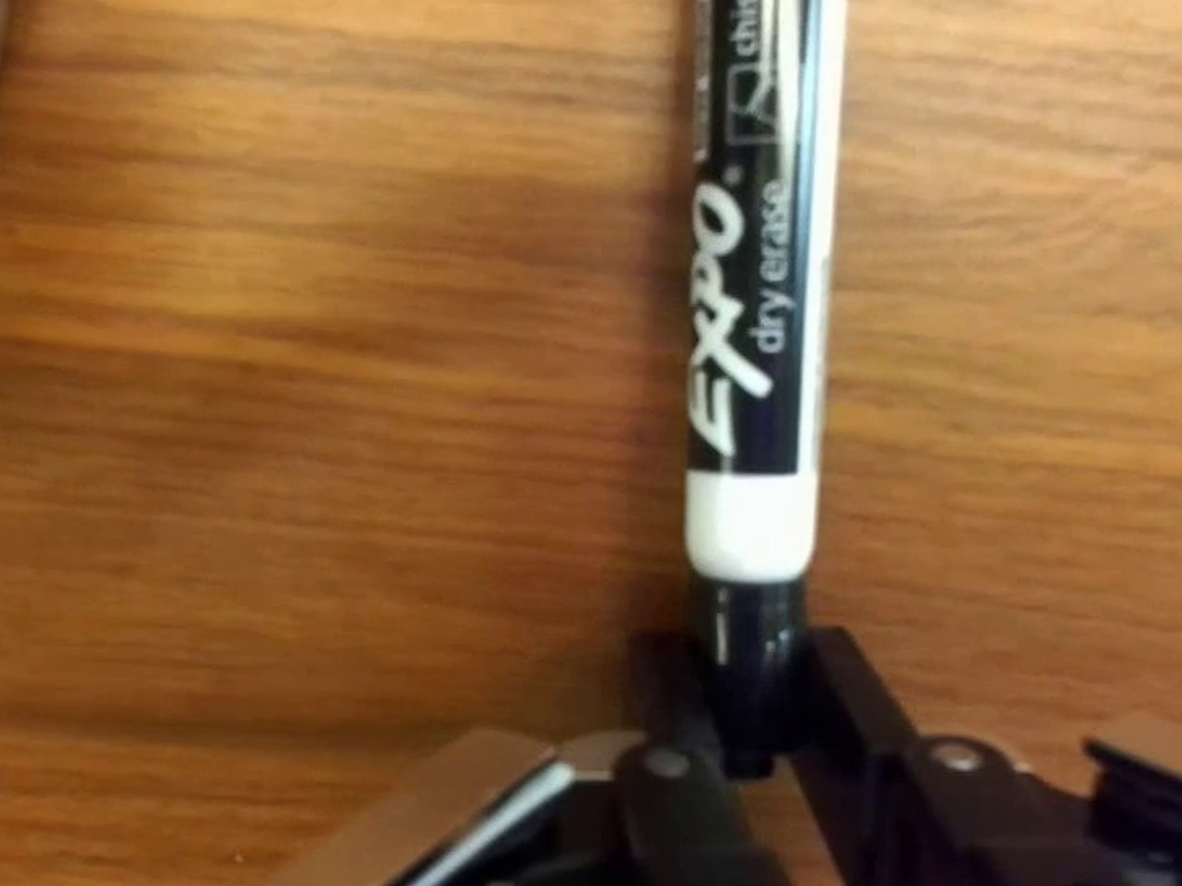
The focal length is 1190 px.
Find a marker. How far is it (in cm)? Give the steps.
Pixel: (784, 246)
Endpoints: (689, 366), (824, 371)
Apparent size = sqrt((824 - 689)^2 + (371 - 366)^2) = 135 px
Real size: about 1.7 cm
Distance from the camera = focal length * real size / apparent size = 1190 * 1.7 / 135 = 15.0 cm
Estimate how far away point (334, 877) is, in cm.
10.8
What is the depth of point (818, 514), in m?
0.18
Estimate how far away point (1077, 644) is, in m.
0.18
